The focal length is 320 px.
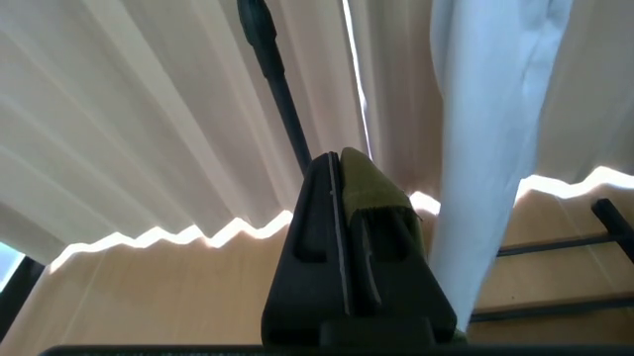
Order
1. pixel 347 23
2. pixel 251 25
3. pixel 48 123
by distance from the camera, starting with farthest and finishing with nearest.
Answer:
pixel 48 123 > pixel 347 23 > pixel 251 25

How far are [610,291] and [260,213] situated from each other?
988 mm

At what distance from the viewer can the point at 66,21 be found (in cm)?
60.1

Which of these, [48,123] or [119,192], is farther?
[119,192]

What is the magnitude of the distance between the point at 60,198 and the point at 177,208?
370 millimetres

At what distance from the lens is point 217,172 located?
0.938 metres

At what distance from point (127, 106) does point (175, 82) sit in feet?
0.479

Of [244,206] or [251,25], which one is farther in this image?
[244,206]

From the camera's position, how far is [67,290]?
1.195m

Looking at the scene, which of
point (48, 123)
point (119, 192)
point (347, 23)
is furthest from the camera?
point (119, 192)

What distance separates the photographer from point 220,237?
1.182 meters

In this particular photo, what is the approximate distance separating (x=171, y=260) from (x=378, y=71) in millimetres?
980

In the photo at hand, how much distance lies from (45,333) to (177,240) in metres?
0.526

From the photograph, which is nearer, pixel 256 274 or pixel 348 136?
pixel 348 136

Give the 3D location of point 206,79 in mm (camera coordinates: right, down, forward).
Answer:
(-234, -215, 702)

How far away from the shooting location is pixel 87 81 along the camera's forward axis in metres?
0.698

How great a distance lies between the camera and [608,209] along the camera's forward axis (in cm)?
90.1

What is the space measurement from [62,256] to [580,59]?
1.774 metres

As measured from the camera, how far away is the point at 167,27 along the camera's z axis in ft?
2.011

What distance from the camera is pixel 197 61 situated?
671 millimetres

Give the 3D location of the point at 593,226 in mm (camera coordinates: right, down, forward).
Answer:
(793, 140, 900)

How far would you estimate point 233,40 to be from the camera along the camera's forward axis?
0.636 metres

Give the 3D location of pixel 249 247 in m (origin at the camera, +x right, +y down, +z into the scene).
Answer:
(-0.227, 0.246, 1.135)
